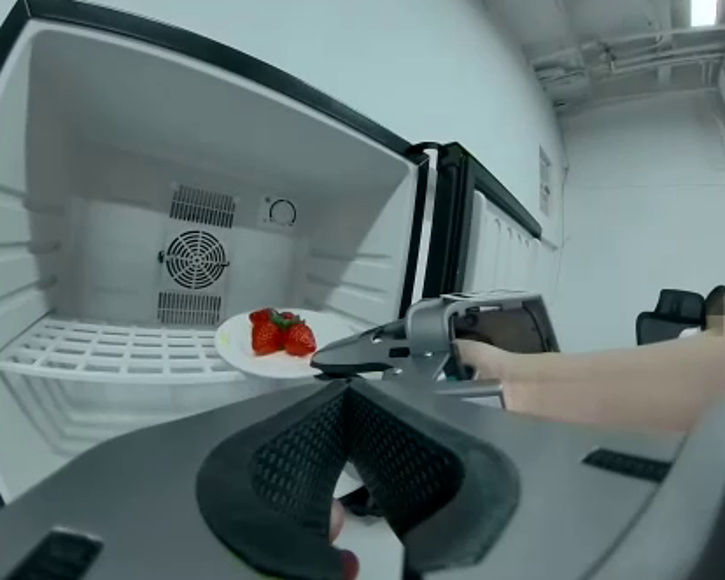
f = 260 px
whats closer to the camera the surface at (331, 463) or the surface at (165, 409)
The surface at (331, 463) is closest.
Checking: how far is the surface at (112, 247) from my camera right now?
The depth is 25.3 cm.
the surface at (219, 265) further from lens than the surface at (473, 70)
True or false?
False.
